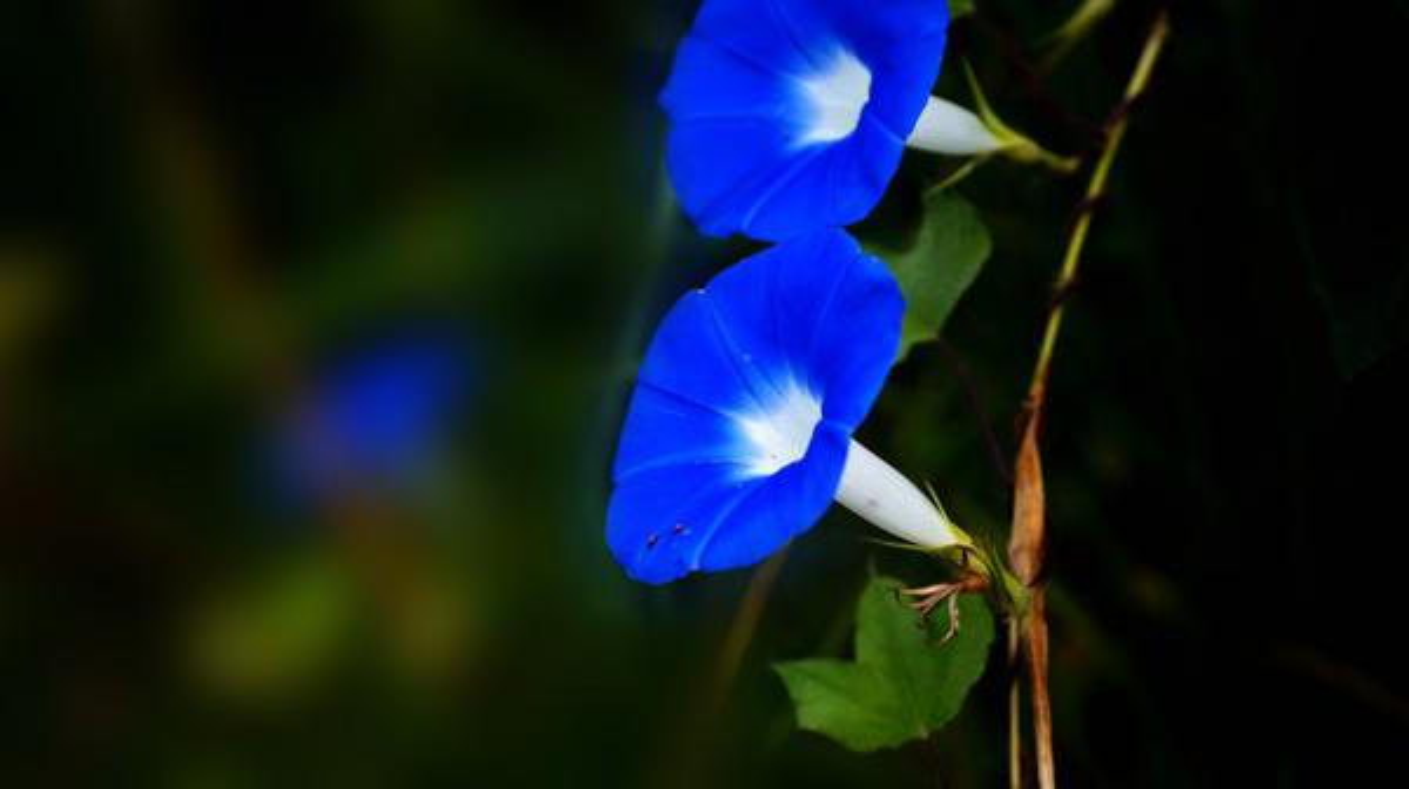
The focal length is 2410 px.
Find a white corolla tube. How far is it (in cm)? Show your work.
Location: (893, 501)
Edges: (844, 468), (971, 543)
Apparent size = √((971 - 844)² + (543 - 468)²) = 147 px
Real size ≈ 2.2 cm
Depth = focal length · real size / apparent size = 2410 · 2.2 / 147 = 36.1 cm
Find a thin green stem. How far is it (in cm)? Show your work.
Location: (1090, 200)
Edges: (1029, 398), (1161, 12)
Apparent size = √((1161 - 1029)² + (398 - 12)²) = 408 px
Real size ≈ 6.9 cm
Depth = focal length · real size / apparent size = 2410 · 6.9 / 408 = 40.8 cm
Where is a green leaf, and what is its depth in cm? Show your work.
Location: (893, 672)
Edges: (799, 719), (992, 623)
Apparent size = √((992 - 799)² + (719 - 623)²) = 216 px
Real size ≈ 3.2 cm
Depth = focal length · real size / apparent size = 2410 · 3.2 / 216 = 35.7 cm
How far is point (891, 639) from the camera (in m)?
0.365
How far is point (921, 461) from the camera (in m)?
0.473
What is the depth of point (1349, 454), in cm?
43.1
